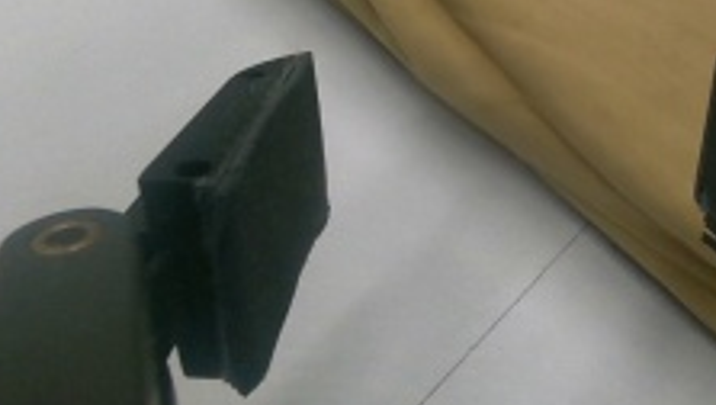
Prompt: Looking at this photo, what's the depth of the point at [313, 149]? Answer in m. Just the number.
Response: 0.112

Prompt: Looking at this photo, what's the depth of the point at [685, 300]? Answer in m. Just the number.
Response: 0.152

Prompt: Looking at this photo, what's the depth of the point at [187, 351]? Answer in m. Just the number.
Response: 0.085

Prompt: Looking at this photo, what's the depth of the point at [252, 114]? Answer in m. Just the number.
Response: 0.092

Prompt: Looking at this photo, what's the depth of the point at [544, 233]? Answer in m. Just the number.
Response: 0.162

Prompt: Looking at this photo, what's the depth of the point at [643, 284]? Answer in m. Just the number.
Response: 0.157

